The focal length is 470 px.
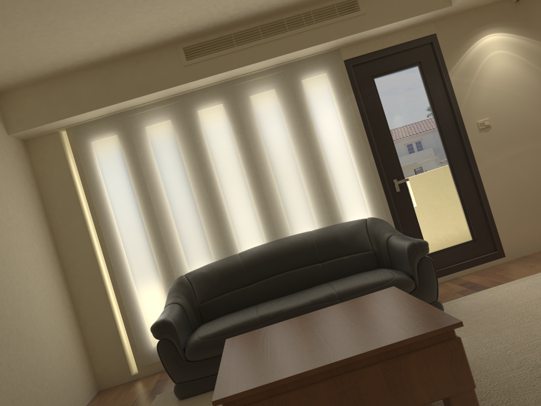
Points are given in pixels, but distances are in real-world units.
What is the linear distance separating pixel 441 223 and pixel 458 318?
148cm

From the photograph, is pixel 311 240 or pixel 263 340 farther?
pixel 311 240

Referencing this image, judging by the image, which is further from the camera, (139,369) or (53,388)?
(139,369)

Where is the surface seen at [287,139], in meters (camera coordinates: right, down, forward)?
(0.17, -0.64, 4.75)

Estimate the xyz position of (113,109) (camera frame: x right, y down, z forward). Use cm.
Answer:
(-153, -91, 456)

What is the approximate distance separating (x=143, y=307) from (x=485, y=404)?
3309 millimetres

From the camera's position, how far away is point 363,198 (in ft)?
15.6

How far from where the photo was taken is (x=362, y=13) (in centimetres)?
451

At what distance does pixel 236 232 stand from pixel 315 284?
97 cm

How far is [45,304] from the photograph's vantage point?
4.10m

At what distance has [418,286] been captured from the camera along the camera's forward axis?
373cm

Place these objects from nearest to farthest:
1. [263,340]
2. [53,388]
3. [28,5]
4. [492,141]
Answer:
[263,340] → [28,5] → [53,388] → [492,141]

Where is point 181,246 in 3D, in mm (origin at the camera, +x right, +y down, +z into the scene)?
(-891, 431, 4690)

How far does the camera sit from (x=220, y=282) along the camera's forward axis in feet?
14.0

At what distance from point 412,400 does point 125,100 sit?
3.58 metres

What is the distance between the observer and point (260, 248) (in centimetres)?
443

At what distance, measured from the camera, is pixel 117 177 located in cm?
468

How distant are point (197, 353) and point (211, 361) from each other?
129mm

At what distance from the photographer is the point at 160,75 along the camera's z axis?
444 cm

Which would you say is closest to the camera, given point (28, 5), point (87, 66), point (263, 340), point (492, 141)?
point (263, 340)

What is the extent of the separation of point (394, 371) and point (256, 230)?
2.72 m

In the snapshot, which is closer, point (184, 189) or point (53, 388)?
point (53, 388)

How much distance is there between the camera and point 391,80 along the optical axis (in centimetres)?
488
